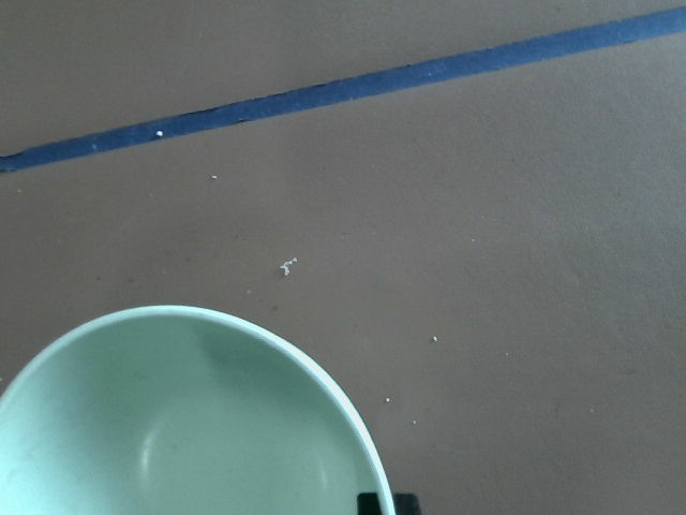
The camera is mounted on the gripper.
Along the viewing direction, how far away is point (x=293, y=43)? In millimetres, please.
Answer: about 230 mm
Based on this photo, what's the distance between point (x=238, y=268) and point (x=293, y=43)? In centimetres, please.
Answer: about 10.8 cm
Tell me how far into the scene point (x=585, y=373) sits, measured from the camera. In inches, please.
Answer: about 8.2 in
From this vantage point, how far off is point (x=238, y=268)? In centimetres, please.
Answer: about 23.3 cm
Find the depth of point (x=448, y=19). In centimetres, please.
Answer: about 21.9 cm
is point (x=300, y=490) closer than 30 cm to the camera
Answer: yes
